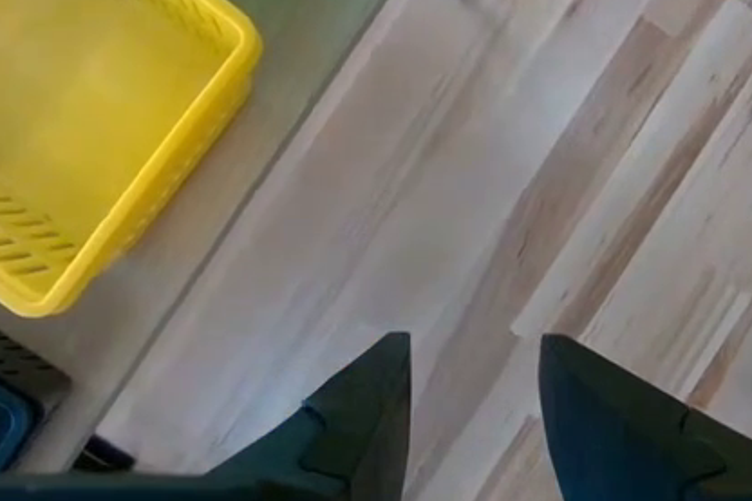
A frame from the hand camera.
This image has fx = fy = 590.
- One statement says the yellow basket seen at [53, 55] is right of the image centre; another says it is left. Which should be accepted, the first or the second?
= the second
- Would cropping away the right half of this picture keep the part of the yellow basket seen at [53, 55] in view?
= yes
